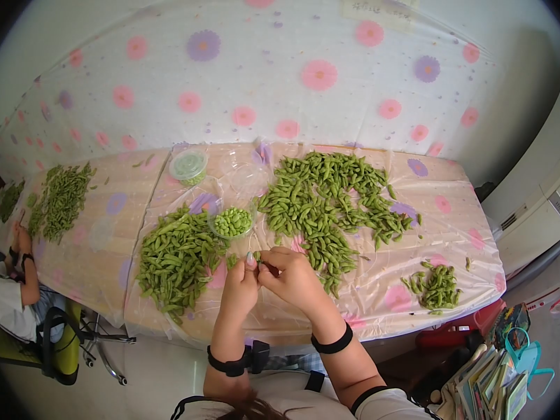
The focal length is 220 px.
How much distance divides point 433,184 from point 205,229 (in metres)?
0.766

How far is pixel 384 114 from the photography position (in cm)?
58.4

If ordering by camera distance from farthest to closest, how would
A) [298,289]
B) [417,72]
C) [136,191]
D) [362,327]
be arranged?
[136,191]
[417,72]
[362,327]
[298,289]

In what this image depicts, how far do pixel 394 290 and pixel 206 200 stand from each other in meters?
0.545

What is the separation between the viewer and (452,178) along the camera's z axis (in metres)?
0.661

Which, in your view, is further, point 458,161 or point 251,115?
point 458,161

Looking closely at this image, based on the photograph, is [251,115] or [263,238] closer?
[263,238]

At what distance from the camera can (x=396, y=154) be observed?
27.60 inches

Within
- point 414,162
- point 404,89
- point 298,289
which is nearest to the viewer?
point 298,289

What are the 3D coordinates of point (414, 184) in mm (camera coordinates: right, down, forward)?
(456, -87, 628)

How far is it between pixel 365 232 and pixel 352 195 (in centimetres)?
11.9

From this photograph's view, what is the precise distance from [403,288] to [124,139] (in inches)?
41.74

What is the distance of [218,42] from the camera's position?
41.0cm

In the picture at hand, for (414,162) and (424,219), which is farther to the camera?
(414,162)

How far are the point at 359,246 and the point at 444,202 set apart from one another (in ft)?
1.322

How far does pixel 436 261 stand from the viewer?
47.8 cm

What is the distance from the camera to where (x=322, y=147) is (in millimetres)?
706

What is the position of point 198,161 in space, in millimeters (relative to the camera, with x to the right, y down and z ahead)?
(-231, -138, 571)

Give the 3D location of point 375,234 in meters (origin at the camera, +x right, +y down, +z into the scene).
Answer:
(0.249, 0.064, 0.521)

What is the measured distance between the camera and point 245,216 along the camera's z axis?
0.519 m

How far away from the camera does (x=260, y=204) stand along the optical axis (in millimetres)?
566

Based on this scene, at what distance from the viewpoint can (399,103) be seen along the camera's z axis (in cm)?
54.4

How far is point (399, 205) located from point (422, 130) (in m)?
0.324
